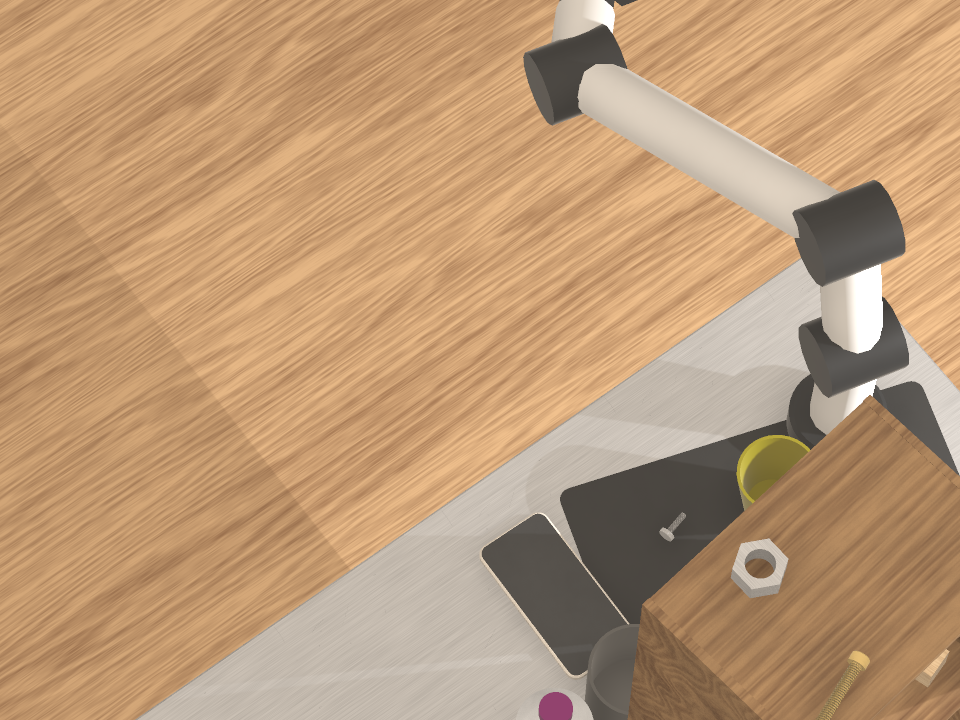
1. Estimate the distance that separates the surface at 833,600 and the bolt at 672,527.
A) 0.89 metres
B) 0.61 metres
B
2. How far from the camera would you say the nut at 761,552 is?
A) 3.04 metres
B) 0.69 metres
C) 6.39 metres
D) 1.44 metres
A
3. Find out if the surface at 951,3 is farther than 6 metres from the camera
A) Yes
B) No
B
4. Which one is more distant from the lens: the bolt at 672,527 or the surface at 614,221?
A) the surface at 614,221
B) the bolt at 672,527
A
